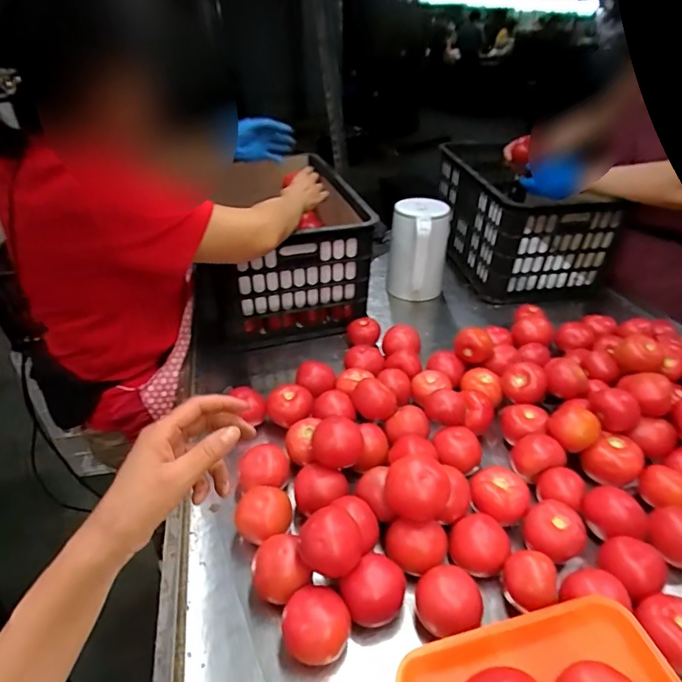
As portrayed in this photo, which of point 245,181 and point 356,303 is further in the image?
point 356,303

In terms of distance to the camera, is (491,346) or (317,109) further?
(491,346)

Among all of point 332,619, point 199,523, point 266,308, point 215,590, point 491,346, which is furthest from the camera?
point 266,308

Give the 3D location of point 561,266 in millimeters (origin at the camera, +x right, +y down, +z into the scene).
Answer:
(542, -182, 1110)

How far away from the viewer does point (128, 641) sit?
4.451ft

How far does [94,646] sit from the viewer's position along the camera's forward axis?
135.3cm

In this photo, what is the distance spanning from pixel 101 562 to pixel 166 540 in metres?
0.307

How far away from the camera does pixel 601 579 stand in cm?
51.1

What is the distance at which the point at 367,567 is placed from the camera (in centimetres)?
51.7

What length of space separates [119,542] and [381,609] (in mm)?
319

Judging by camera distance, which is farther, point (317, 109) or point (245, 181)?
point (245, 181)

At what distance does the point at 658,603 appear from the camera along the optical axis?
498 mm

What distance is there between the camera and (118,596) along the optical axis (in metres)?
1.388

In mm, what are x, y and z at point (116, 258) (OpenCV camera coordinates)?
(-347, -127, 699)

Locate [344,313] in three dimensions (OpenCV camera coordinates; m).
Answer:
(0.007, -0.061, 0.990)

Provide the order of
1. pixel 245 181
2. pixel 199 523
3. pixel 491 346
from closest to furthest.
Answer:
pixel 199 523, pixel 245 181, pixel 491 346

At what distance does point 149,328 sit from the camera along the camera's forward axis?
2.621 ft

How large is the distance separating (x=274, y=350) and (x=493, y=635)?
26.56 inches

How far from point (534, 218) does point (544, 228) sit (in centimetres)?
3.6

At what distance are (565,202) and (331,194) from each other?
534mm

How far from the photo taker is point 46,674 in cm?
29.8

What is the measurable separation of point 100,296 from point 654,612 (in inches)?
34.12

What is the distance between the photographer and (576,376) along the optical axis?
749 mm
